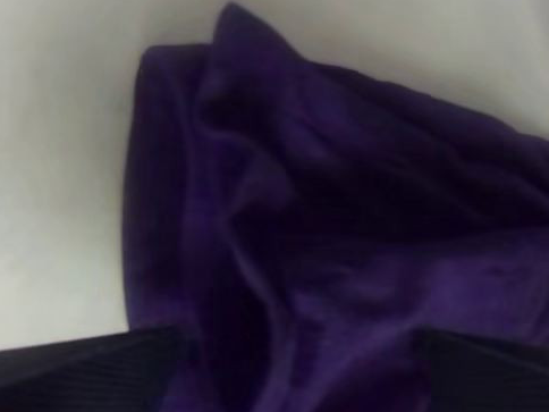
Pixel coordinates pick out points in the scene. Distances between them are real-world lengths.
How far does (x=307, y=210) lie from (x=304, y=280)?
0.091ft

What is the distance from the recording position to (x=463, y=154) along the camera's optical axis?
20.2cm

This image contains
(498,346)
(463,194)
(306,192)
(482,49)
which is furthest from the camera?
(482,49)

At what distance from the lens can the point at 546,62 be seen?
1.136 feet

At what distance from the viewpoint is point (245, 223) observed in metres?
0.14

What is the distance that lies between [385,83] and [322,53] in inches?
1.41

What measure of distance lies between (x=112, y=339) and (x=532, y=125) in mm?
354

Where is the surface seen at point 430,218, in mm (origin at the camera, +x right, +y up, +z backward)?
(75, -5, -177)

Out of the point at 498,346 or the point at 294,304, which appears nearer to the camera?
the point at 498,346

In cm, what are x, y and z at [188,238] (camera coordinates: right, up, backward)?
(-2.9, -1.1, -12.8)

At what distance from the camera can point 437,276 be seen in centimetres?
17.2

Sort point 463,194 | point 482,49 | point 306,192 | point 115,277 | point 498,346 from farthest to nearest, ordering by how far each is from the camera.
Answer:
point 482,49, point 463,194, point 306,192, point 115,277, point 498,346

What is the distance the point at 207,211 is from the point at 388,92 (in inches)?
4.49

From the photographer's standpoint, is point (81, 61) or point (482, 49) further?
point (482, 49)

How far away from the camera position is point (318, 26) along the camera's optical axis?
189 mm

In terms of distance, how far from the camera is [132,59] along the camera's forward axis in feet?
0.47

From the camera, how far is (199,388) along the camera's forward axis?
4.68 inches

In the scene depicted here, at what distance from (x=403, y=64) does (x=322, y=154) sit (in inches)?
4.02

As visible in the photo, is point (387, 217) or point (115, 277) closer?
point (115, 277)

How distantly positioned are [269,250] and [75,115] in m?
0.09

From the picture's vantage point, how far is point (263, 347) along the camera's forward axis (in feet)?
0.42

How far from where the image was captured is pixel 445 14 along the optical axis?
0.25m

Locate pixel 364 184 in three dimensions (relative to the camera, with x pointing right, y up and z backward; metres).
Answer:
(0.039, 0.010, -0.166)
